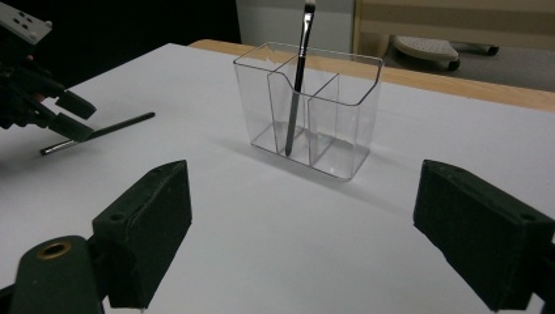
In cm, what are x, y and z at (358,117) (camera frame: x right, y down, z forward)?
(6.5, -3.2, 22.7)

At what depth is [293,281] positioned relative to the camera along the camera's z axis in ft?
0.678

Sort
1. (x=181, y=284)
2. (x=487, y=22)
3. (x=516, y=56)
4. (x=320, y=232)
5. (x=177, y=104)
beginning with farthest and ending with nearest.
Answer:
(x=516, y=56)
(x=487, y=22)
(x=177, y=104)
(x=320, y=232)
(x=181, y=284)

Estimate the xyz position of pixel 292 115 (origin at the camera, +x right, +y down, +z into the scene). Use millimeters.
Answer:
(15, -39, 263)

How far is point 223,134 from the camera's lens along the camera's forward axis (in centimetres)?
35.8

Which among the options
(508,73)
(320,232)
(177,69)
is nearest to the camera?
(320,232)

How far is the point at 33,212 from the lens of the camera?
0.284 m

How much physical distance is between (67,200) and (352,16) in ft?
4.707

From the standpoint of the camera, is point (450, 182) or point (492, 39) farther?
point (492, 39)

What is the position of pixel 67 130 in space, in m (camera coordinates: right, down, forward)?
(-0.246, -0.032, 0.333)

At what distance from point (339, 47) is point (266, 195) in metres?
1.424

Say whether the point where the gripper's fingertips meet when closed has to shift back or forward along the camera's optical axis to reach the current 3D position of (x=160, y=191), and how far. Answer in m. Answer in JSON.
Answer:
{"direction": "back", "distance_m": 0.037}

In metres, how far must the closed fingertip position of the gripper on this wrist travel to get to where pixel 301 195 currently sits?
0.159

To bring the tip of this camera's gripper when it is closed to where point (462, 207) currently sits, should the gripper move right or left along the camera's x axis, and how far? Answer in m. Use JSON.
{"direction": "right", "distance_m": 0.043}

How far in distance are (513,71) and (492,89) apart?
1558mm

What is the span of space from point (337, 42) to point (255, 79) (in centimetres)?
138.5

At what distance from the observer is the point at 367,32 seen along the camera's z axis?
55.75 inches

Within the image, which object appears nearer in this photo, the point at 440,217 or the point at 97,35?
the point at 440,217

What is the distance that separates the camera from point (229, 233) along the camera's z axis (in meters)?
0.244

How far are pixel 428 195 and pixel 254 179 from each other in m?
0.210

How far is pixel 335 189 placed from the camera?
0.270 m

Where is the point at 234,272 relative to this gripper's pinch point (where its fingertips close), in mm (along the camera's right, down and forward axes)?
(-40, 80, 104)

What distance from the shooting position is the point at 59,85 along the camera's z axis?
13.90 inches

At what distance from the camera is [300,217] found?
0.249 m

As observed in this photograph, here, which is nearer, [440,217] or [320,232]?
[440,217]

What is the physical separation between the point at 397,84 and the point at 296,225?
31.5cm

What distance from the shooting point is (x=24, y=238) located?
0.853 feet
